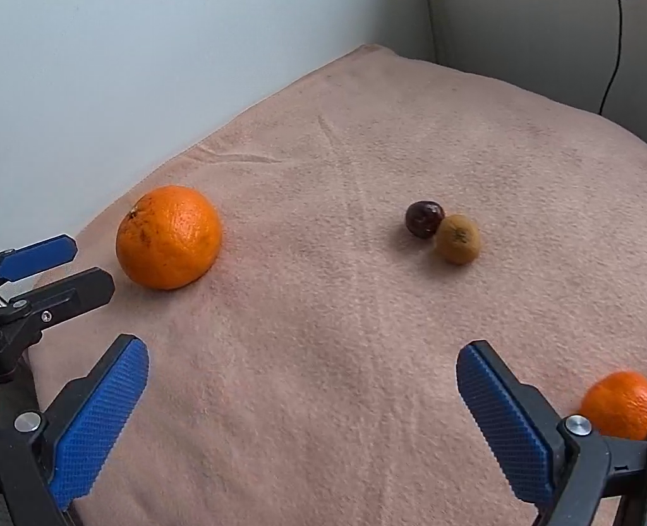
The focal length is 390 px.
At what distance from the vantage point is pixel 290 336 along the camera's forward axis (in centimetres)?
20.5

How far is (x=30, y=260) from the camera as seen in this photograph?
0.198 metres

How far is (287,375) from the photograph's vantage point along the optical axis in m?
0.192

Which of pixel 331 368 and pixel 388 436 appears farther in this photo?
pixel 331 368

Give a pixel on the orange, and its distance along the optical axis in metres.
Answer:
[170,238], 0.216 metres

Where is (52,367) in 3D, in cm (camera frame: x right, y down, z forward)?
(-19.4, 8.1, 22.6)

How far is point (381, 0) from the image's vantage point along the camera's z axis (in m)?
0.391

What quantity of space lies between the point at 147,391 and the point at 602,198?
0.305 m

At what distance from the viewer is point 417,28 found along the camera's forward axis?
0.453 metres

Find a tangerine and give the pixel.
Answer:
(617,401)

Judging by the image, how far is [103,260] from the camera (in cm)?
28.0

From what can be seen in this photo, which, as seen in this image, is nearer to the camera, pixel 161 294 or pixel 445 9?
pixel 161 294

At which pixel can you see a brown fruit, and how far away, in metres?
(457, 238), 0.199 metres

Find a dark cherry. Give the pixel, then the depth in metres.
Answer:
[425, 219], 0.217 metres

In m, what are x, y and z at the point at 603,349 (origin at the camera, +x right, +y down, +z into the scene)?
(0.140, 0.046, 0.154)

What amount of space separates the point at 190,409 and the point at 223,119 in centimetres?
27.1

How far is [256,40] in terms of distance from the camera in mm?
324

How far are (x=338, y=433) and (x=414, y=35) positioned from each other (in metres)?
0.496

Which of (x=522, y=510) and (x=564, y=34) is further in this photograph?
(x=564, y=34)

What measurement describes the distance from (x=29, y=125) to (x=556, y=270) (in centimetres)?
37.6

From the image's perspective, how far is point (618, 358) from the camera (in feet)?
0.488
